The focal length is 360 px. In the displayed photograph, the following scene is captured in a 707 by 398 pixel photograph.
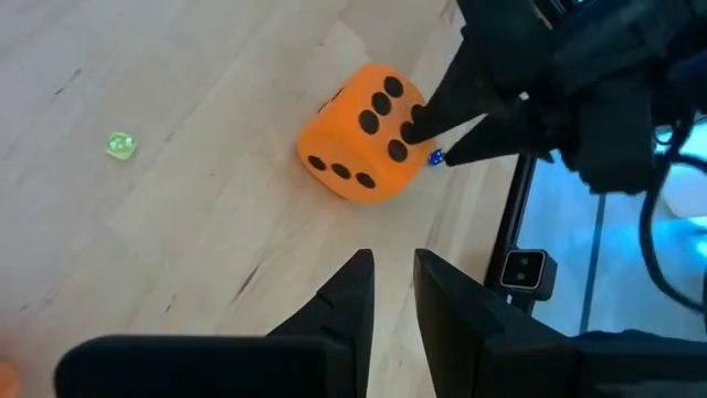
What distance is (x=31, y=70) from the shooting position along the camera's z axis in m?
0.217

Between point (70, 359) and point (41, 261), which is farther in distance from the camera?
point (41, 261)

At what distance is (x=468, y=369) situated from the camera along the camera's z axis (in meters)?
0.065

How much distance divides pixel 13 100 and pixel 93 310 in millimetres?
134

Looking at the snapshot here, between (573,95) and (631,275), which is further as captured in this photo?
(631,275)

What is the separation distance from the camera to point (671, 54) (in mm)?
193

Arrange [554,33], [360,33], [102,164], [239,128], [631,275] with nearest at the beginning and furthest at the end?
[554,33] < [102,164] < [239,128] < [360,33] < [631,275]

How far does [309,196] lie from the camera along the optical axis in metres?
0.308

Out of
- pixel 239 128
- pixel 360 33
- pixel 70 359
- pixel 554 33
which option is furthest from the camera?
pixel 360 33

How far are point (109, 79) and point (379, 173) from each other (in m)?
0.194

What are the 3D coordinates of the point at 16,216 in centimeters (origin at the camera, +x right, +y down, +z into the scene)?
(-19.5, 0.7, 20.3)

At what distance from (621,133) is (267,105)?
250 millimetres

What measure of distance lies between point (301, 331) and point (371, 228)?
0.916 feet

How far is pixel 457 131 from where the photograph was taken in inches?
16.10

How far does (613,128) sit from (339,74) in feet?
0.767

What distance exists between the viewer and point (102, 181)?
0.747 ft

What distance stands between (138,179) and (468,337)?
24.5 cm

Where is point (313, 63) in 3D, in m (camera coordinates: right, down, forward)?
(-0.041, -0.131, 0.333)

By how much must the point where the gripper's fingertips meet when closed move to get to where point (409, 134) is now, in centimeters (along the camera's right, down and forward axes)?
(2.9, -7.1, 16.0)

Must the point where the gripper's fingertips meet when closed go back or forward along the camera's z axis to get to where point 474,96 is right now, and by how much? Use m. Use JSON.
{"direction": "forward", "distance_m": 0.119}

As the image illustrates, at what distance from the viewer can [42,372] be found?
198 millimetres

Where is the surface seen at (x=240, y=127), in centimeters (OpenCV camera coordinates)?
(-9.3, -6.0, 28.4)

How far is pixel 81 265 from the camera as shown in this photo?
21.5 cm

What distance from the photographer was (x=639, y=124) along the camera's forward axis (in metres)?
0.197

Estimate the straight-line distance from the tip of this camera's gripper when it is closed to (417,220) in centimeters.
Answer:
26.8

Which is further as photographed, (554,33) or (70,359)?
(554,33)

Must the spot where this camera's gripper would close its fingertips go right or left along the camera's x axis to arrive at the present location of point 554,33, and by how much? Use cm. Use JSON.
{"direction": "right", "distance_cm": 10.0}
